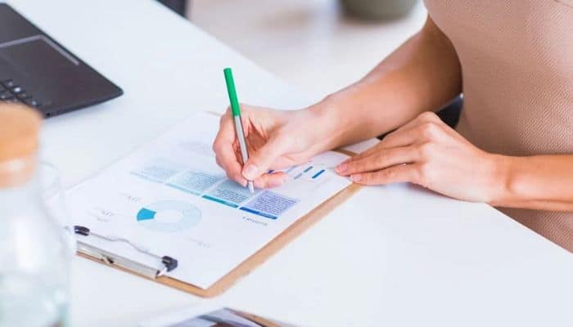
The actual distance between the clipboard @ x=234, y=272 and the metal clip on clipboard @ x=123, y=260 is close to 0.11 m.
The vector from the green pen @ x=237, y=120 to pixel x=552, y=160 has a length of 0.37 m.
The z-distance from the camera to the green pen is 1.53 m.
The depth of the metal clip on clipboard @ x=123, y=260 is 1.38 m.
